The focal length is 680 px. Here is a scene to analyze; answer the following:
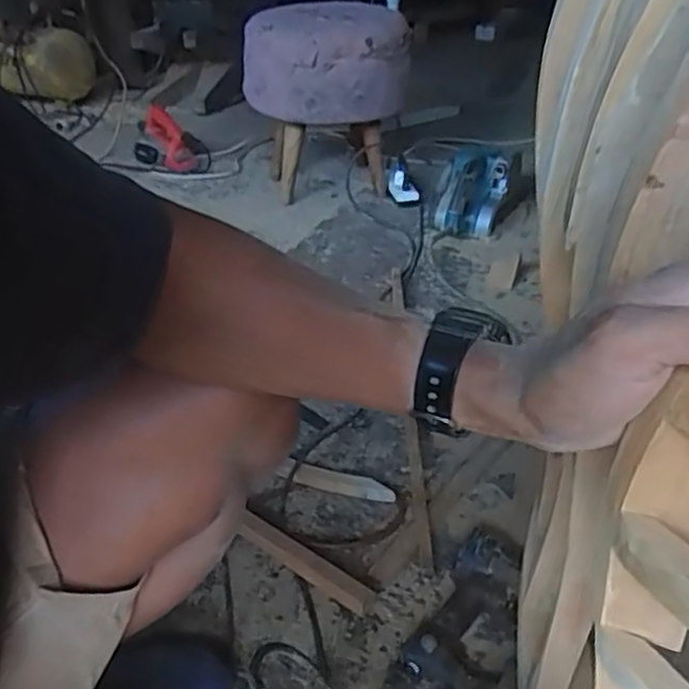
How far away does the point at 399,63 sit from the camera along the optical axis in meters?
1.66

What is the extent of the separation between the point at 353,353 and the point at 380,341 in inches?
0.56

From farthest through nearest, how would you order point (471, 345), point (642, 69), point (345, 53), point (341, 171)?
point (341, 171) > point (345, 53) > point (642, 69) > point (471, 345)

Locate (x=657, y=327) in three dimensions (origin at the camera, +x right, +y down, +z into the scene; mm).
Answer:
(114, -5, 254)

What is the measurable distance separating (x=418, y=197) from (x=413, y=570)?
111.8 cm

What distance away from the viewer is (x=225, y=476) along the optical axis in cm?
44.1

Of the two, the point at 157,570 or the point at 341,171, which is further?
the point at 341,171

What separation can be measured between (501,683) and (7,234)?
24.09 inches

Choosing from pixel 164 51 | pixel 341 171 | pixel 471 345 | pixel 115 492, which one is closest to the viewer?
pixel 471 345

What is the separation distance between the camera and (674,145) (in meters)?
0.31

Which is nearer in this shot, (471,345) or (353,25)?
(471,345)

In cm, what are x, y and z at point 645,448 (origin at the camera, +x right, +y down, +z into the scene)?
(12.9, 4.6, 29.4)

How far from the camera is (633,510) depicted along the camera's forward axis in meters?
0.31

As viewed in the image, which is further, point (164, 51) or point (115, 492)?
point (164, 51)

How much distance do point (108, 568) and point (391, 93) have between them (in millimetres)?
1449

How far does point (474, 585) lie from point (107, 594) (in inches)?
18.52

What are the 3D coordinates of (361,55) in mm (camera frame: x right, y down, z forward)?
(34, -619, 1562)

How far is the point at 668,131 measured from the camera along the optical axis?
0.31 m

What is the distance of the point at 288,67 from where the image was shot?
1.57 m

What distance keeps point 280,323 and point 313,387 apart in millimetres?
37

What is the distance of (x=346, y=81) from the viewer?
155.3 cm

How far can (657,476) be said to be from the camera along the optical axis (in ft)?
0.97

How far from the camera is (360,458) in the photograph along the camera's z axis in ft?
3.27
